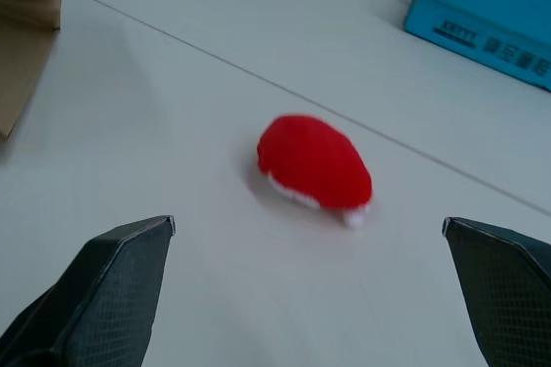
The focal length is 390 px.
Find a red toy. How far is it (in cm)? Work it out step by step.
Position in the image: (313, 163)
Edge pixels: (260, 137), (372, 191)
Span in the image = √((372 - 260)² + (191 - 137)²) = 124 px
Physical span ≈ 6.8 cm
Depth = focal length × physical span / span in the image = 390 × 6.8 / 124 = 21.4 cm
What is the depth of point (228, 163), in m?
0.23
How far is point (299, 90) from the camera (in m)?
0.32
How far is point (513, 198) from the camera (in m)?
0.29
